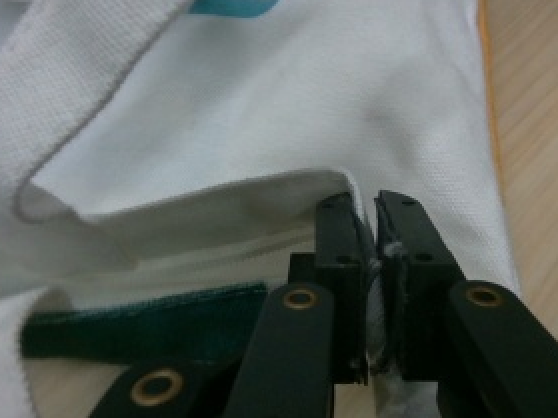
From where this photo was taken, how far away is the point at (149, 285) in cm?
12.3 cm

Where along the depth axis is the white cloth @ (257, 87), counting from the camera in cm?
16.2 cm

So how far away from us is the point at (157, 221) in this picture in cm?
11.3 cm

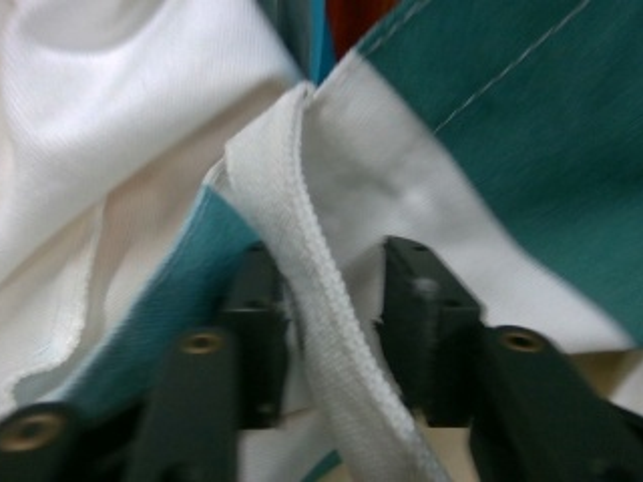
From where this photo was taken, how far away is the point at (575, 219) in cm?
9.2 cm

Where along the depth axis is the point at (599, 89), counting from the camera in cm?
7.9 cm

So how far away from us is the point at (547, 159) in this picture in cm?
8.6 cm

